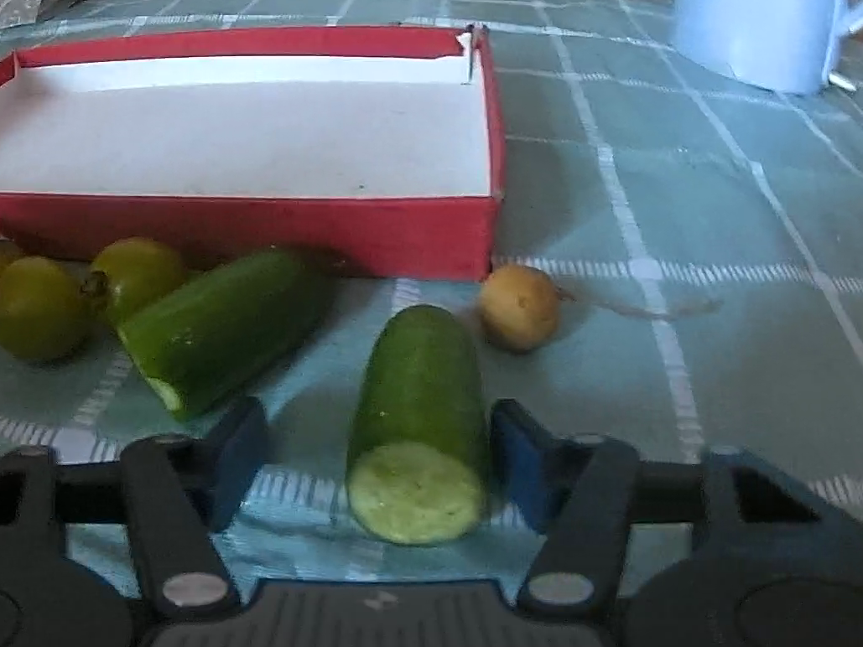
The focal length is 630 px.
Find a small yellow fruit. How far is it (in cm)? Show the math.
Position in the image: (520, 299)
Edges: (518, 265), (518, 351)
Span in the image = 351 − 265 = 86 px
Actual span ≈ 2.7 cm
Distance = focal length × actual span ÷ span in the image = 630 × 2.7 ÷ 86 = 19.8 cm
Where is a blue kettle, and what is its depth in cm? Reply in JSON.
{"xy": [762, 12], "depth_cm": 38.8}
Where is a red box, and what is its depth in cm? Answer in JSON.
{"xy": [352, 141], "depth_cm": 30.5}
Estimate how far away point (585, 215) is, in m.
0.259
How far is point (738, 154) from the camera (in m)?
0.312
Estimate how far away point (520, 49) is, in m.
0.439
